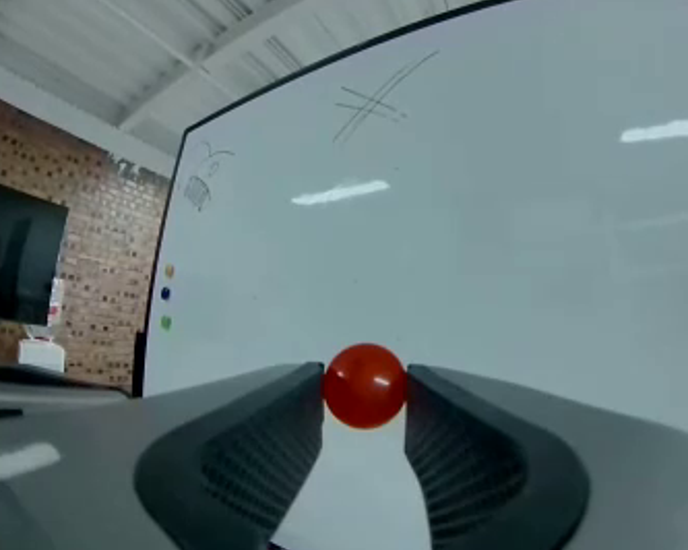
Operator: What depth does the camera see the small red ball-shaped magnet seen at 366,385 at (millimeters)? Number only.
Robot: 112
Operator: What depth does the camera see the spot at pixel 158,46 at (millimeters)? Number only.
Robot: 1582
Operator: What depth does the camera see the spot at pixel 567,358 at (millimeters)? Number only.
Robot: 289
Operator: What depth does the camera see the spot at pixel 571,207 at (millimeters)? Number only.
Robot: 298
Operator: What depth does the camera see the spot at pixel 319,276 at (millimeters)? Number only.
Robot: 471
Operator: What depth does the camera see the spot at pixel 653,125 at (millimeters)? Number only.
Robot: 243
